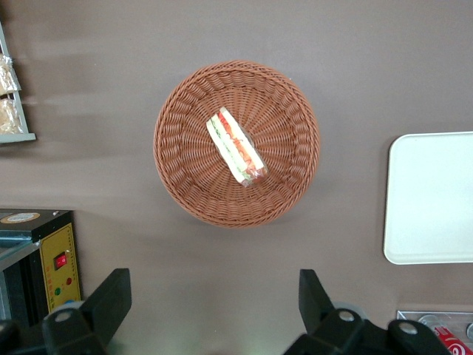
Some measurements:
sideways and vertical correction to aim the gripper at the reddish-brown wicker basket near [263, 100]?
=> right 6.0cm, up 13.8cm
What distance separates the reddish-brown wicker basket near [263, 100] from the camera?
=> around 52.5cm
